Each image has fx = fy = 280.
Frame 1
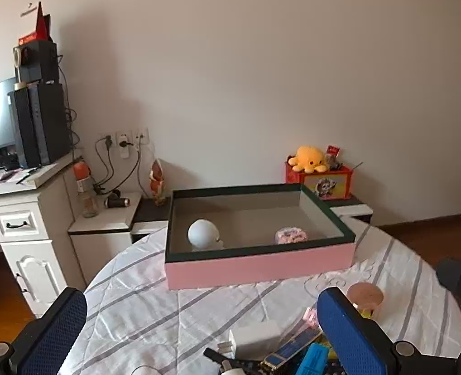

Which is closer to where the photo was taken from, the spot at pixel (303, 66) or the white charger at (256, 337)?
white charger at (256, 337)

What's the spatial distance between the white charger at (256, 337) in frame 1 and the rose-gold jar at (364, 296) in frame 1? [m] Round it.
0.13

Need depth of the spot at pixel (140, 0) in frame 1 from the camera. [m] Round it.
1.13

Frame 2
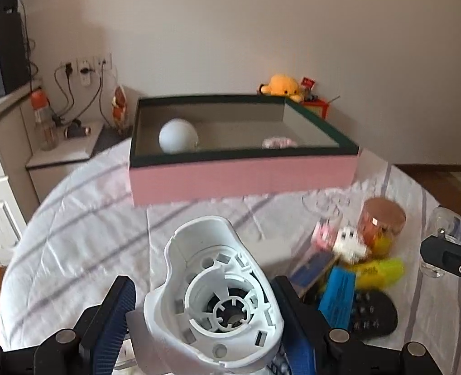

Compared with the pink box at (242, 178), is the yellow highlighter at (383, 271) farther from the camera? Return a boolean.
False

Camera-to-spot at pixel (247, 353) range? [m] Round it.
0.08

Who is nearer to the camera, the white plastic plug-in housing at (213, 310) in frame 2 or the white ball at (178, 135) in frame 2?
white plastic plug-in housing

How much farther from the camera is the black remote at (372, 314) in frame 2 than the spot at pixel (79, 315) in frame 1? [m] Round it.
0.09

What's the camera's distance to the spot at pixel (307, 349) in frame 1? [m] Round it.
0.24

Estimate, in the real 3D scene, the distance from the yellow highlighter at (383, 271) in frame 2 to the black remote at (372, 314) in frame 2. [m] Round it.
0.05

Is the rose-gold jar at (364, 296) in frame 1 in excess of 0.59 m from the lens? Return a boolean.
False

